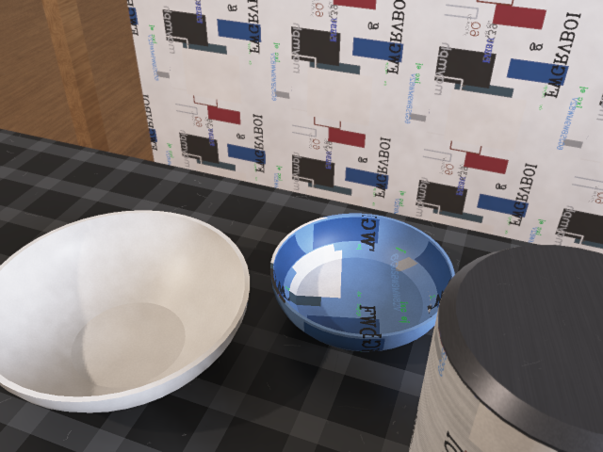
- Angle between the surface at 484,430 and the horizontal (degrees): 90
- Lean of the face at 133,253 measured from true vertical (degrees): 44
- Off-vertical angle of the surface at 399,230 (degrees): 9
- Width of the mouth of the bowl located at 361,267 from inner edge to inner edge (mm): 88
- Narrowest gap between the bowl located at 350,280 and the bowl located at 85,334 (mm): 12
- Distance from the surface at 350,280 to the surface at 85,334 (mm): 138
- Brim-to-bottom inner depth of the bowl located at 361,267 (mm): 21
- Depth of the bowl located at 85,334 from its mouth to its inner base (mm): 35
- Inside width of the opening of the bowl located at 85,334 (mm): 116
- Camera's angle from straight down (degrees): 52
